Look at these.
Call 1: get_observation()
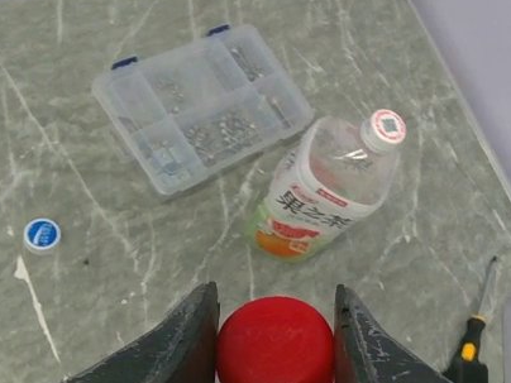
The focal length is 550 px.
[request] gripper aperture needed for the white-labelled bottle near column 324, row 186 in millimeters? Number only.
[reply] 84
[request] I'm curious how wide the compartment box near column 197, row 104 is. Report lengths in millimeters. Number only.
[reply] 138
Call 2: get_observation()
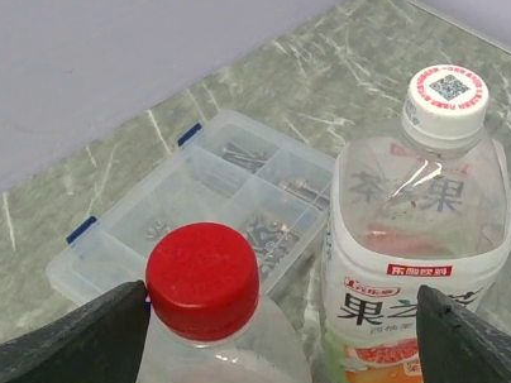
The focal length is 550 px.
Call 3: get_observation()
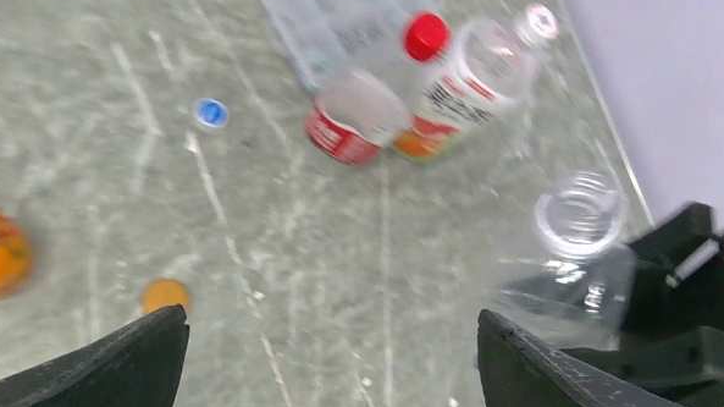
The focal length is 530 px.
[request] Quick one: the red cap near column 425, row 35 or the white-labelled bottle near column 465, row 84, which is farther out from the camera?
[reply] white-labelled bottle
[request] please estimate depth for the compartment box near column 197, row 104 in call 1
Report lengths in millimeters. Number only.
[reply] 556
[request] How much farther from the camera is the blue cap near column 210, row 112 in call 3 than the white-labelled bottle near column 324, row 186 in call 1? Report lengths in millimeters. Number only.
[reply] 95
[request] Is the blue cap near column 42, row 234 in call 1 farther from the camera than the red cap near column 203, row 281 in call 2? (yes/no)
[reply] yes
